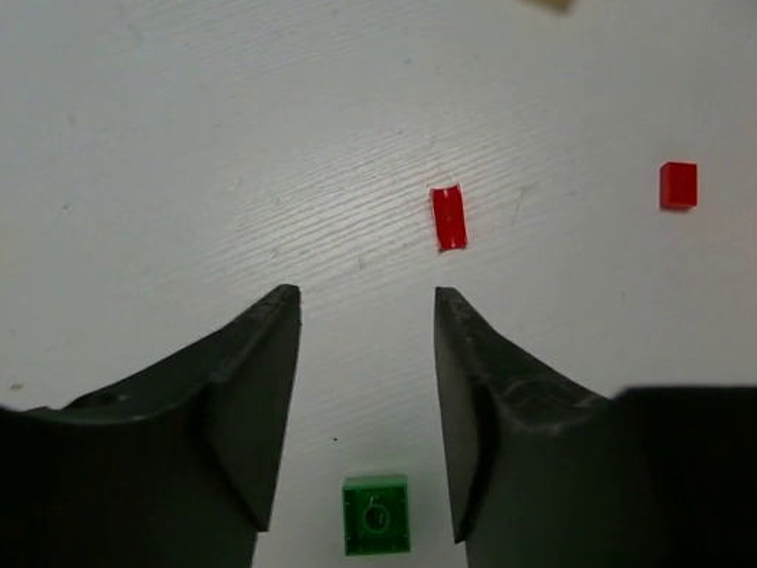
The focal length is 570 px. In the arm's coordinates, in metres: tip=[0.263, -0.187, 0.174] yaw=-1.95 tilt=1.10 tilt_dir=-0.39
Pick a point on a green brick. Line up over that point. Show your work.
Green brick: at (375, 502)
Going straight down, the gripper lands at: (372, 327)
Error right in the image ≈ 0.003 m
Error up in the image ≈ -0.085 m
Image right, in the arm's axes = (cos(yaw), sin(yaw)) = (cos(-1.95), sin(-1.95)) = (-0.370, -0.929)
Image up, in the arm's axes = (-sin(yaw), cos(yaw)) = (0.929, -0.370)
Move = error right × image right + error up × image up = 0.003 × (-0.370, -0.929) + (-0.085) × (0.929, -0.370) = (-0.080, 0.029) m
New position = tip + move = (0.263, -0.187) + (-0.080, 0.029) = (0.183, -0.158) m
Length of the move = √((-0.080)² + 0.029²) = 0.085 m
Lined up to begin with (within 0.02 m)? 0.085 ≥ 0.02, so no
